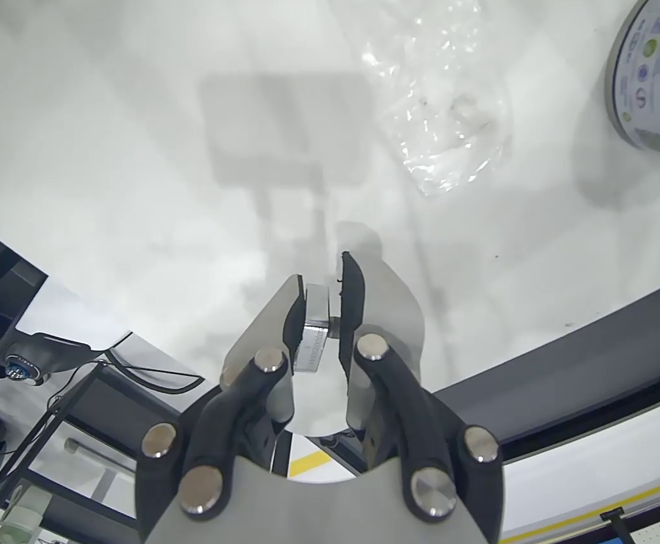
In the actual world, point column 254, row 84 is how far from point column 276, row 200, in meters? 0.045 m
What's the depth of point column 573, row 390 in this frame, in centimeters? 49.8 cm
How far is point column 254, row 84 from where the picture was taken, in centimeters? 11.5 cm
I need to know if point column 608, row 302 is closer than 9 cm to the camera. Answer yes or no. no
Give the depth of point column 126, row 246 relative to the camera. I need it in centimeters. 15.5 cm
